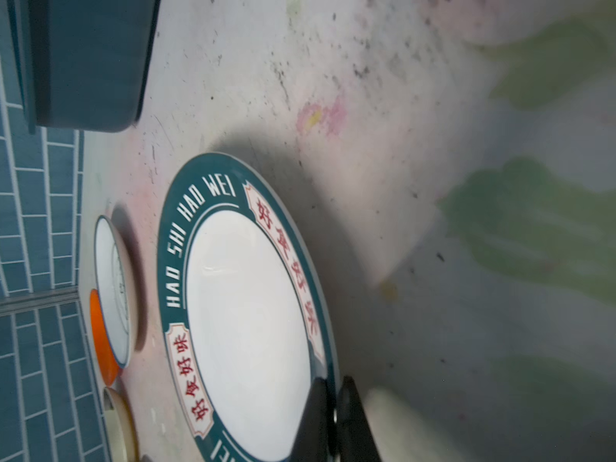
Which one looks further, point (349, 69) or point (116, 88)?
point (116, 88)

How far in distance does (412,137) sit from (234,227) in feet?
0.326

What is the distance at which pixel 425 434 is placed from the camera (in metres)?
0.082

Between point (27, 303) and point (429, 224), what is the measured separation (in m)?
1.064

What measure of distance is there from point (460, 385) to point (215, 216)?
0.137 metres

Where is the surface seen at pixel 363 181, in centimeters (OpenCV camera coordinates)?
(2.1, -1.7, 9.4)

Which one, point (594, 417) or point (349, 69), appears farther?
point (349, 69)

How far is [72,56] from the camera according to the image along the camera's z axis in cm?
20.8

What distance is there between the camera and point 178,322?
205 millimetres

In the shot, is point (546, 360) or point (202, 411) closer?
point (546, 360)

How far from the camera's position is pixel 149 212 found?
0.908ft

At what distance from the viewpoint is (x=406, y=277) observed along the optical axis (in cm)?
8.4

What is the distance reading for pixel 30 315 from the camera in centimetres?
76.8

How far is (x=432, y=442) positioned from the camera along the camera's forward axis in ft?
0.264

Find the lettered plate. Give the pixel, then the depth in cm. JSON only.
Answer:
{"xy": [248, 320], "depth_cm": 14.6}

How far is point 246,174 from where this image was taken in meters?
0.116

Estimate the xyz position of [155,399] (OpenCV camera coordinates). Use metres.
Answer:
(-0.183, 0.190, 0.323)
